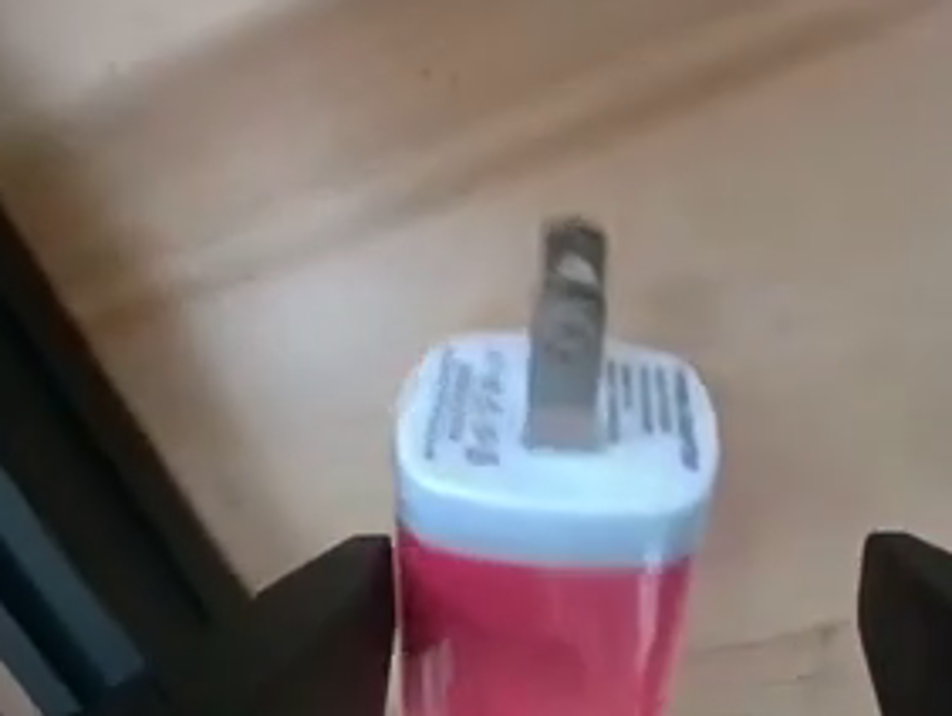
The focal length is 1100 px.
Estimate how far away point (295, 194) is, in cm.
12.1
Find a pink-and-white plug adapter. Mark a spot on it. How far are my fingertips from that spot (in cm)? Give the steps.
Where the fingertips would meet: at (637, 573), depth ~ 11.0 cm
Pink-and-white plug adapter: at (551, 437), depth ~ 10.5 cm
Forward = object depth - fingertip depth = 10.5 - 11.0 = -0.5 cm
Right of the fingertips ~ -0.9 cm
Down from the fingertips ~ -1.4 cm
Straight-line distance = sqrt(forward**2 + right**2 + down**2) = sqrt((-0.5)**2 + (-0.9)**2 + (-1.4)**2) = 1.7 cm
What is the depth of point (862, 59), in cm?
10.3
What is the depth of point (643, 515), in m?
0.10
